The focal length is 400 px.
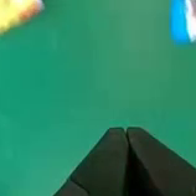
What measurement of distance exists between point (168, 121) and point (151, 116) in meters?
0.013

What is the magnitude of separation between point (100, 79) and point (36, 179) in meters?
0.097

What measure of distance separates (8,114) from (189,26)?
16.4 centimetres

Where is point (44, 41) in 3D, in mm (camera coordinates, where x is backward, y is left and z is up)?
(-334, 45, 47)

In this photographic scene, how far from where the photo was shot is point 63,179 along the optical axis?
0.329 meters

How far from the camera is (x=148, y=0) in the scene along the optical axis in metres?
0.325

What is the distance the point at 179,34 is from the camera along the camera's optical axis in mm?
320

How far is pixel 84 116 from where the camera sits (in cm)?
32.8

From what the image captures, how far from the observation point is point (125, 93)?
0.325 m

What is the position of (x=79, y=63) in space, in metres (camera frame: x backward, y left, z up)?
(-0.330, 0.015, 0.028)

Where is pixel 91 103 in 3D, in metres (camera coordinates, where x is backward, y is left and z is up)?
(-0.328, 0.006, -0.004)

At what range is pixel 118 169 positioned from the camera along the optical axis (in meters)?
0.080

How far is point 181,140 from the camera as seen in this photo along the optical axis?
319 mm

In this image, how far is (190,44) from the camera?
320 millimetres

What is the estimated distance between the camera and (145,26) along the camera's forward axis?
32.4 cm

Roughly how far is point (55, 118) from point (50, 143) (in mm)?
21

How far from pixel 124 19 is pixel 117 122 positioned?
0.084 meters
